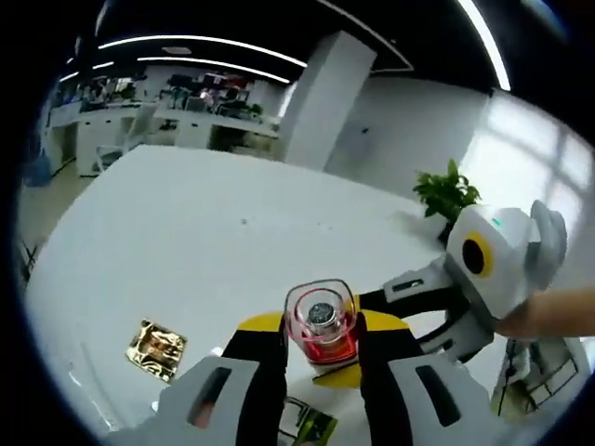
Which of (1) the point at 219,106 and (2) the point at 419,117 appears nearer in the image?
(2) the point at 419,117

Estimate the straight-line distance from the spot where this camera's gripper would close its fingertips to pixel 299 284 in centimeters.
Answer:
19.5

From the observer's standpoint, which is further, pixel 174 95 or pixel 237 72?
pixel 237 72

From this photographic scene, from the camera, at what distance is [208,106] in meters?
2.776

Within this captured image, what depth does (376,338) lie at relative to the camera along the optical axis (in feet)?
0.254

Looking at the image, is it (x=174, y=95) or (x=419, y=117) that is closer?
(x=419, y=117)

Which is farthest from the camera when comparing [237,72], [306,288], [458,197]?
[237,72]

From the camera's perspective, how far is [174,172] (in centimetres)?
46.9

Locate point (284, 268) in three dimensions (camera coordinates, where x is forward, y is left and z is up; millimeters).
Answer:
(333, 56, -68)

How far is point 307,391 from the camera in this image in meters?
0.166

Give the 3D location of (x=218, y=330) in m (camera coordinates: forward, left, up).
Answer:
(0.193, 0.118, -0.121)

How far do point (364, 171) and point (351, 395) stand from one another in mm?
3084

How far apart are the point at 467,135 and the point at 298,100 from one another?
7.282 ft

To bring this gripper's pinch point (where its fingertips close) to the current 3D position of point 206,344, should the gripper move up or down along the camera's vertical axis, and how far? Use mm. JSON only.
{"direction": "down", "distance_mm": 81}

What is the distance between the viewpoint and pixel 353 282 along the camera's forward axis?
37.3cm

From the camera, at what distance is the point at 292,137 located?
2.389 metres

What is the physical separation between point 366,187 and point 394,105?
7.254ft

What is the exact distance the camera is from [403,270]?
482 mm

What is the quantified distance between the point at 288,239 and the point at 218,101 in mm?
3973

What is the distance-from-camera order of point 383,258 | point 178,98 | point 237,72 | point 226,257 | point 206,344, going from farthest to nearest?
point 237,72 → point 178,98 → point 383,258 → point 226,257 → point 206,344

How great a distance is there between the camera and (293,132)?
235.2cm

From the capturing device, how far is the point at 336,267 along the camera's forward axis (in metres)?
0.393

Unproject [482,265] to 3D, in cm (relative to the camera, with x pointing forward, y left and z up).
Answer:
(8.1, -9.5, -2.0)

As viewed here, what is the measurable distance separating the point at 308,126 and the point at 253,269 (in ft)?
8.286

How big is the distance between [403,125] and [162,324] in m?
3.080

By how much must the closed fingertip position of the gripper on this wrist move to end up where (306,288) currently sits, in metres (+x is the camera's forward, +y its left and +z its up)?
(-0.006, 0.004, 0.014)

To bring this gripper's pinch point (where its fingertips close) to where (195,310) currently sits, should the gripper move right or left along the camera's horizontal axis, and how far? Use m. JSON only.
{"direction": "left", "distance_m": 0.150}
